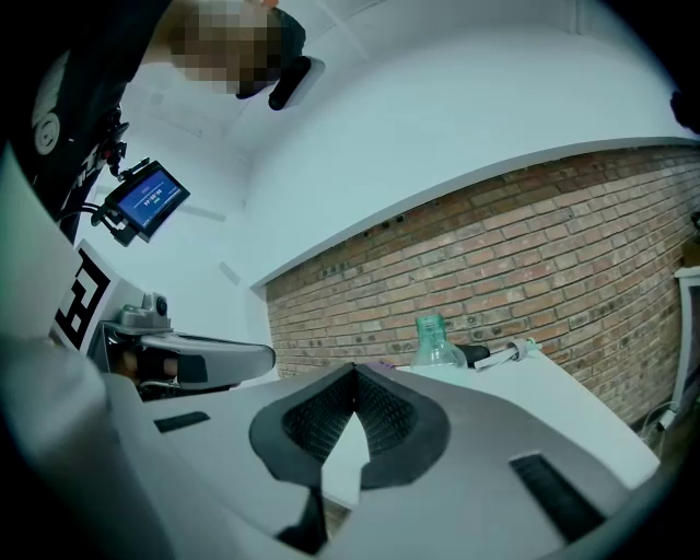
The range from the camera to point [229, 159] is 1.36 metres.
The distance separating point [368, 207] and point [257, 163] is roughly 1.78 metres.
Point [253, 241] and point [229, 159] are 1.20 metres apart.
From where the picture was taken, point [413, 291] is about 0.70 metres away.
